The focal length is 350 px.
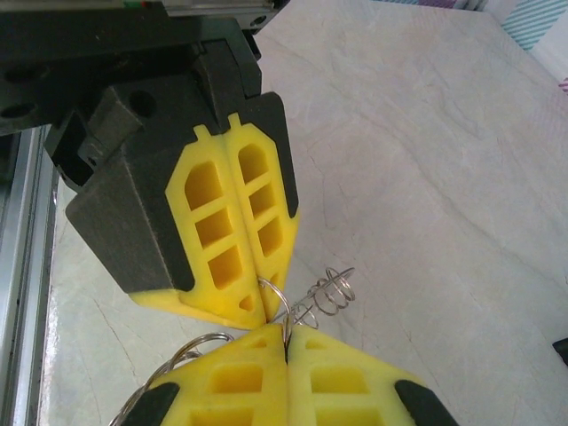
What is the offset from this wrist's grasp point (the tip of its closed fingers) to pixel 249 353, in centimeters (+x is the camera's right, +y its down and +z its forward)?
(-0.8, -0.5, -1.8)

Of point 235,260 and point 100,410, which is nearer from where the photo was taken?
point 235,260

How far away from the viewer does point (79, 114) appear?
3.17 inches

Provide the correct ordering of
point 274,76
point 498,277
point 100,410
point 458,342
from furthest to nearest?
1. point 274,76
2. point 498,277
3. point 458,342
4. point 100,410

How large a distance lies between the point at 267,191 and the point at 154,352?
0.18 m

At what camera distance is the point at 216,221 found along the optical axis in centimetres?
9.0

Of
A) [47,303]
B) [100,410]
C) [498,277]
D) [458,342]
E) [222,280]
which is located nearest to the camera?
[222,280]

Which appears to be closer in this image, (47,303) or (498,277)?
(47,303)

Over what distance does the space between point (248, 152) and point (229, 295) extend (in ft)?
0.13

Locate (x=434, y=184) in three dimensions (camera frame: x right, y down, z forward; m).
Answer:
(0.167, -0.032, 0.375)

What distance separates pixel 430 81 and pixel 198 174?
49.6 cm

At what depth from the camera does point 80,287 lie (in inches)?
9.52

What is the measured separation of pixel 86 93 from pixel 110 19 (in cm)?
1.6

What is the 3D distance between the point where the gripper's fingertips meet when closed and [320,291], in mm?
190

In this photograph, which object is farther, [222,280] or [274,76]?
[274,76]

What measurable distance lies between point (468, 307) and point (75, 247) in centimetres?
32.2

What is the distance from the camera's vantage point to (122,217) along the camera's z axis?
3.18 inches

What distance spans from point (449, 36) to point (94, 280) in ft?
2.07

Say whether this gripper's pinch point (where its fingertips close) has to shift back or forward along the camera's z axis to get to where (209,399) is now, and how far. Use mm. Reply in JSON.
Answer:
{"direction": "back", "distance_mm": 33}

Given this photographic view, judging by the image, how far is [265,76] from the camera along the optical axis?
0.41 meters

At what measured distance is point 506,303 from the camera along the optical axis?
30.9cm

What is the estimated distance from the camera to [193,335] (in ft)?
0.79

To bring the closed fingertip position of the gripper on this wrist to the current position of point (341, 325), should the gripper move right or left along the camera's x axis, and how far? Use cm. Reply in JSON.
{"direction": "right", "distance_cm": 4.6}

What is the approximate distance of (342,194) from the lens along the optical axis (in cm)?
33.9

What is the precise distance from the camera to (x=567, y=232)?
37.6cm

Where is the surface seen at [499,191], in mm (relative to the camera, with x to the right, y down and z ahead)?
(247, -26, 390)

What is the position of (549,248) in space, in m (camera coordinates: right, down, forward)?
(0.279, 0.036, 0.357)
